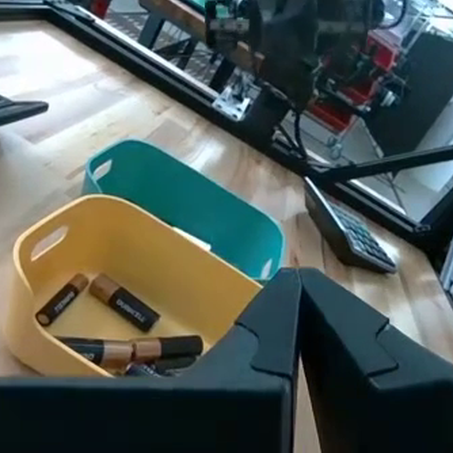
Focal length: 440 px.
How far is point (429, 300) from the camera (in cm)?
61.0
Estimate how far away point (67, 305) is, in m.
0.27
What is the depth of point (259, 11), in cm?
46.7
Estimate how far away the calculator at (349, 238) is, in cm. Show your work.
Physical size ≈ 15.1 cm
Edge pixels: (305, 180), (374, 271)
Size in pixels = √((374 − 305)² + (271 − 180)²) = 114 px
Distance = focal length × physical size ÷ size in pixels = 440 × 15.1 ÷ 114 = 58.3 cm
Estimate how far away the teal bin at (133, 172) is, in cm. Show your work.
Physical size ≈ 16.3 cm
Edge pixels: (94, 157), (284, 253)
Size in pixels = √((284 − 94)² + (253 − 157)²) = 213 px
Distance = focal length × physical size ÷ size in pixels = 440 × 16.3 ÷ 213 = 33.7 cm
